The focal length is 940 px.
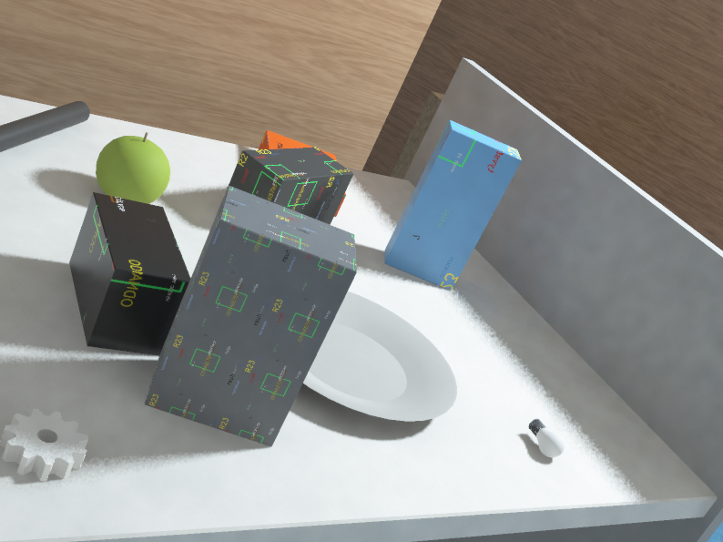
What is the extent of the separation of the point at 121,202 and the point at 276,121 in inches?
25.90

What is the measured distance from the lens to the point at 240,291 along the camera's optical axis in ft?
2.19

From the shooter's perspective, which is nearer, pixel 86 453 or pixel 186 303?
pixel 86 453

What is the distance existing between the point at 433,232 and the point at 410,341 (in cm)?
19.9

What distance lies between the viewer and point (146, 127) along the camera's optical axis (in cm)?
118.0

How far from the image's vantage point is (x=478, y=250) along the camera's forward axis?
1.30m

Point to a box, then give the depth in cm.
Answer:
(252, 317), 67.7 cm

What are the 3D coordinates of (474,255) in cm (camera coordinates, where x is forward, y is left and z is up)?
(128.0, -15.4, 2.1)

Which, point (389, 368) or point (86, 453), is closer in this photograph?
point (86, 453)

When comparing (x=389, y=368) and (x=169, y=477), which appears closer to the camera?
(x=169, y=477)

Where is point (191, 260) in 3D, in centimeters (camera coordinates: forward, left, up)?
(93.2, 16.8, 1.0)

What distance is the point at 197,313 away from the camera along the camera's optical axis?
67.5 centimetres

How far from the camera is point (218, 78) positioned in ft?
4.44

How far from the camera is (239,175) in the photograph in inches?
40.60

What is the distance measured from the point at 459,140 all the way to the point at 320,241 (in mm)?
422

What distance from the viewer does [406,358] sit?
0.93 meters

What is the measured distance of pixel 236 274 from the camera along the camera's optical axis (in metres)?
0.66

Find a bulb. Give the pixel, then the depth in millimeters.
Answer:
(547, 439), 885 millimeters

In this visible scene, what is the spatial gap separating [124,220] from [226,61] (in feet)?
2.02
